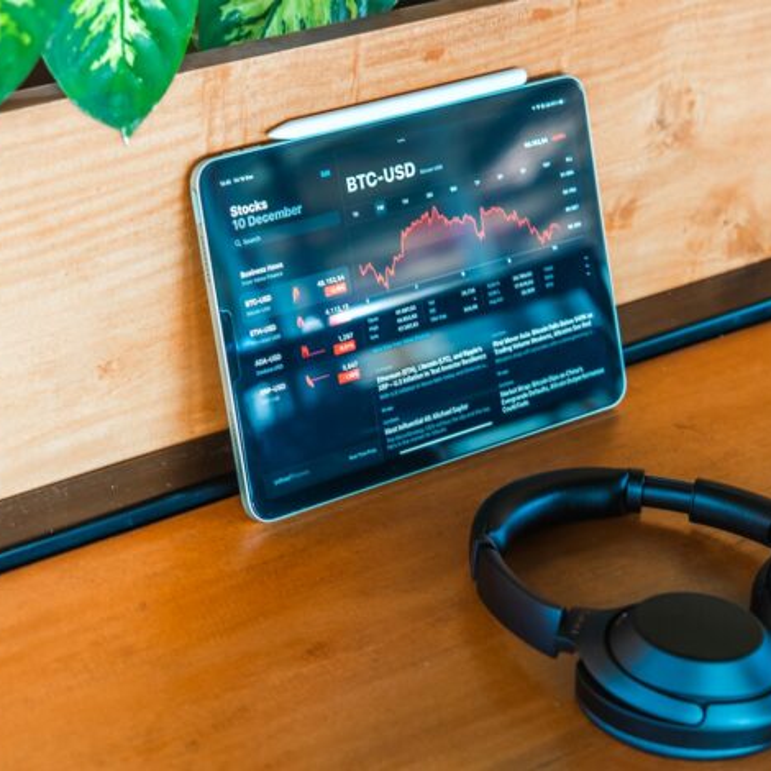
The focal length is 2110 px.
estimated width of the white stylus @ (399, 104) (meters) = 0.01
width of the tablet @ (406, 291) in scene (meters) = 0.23
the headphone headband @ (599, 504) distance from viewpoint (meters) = 1.07
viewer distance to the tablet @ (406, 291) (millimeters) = 1107
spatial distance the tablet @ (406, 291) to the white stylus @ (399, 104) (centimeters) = 10
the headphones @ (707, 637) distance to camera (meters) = 0.93
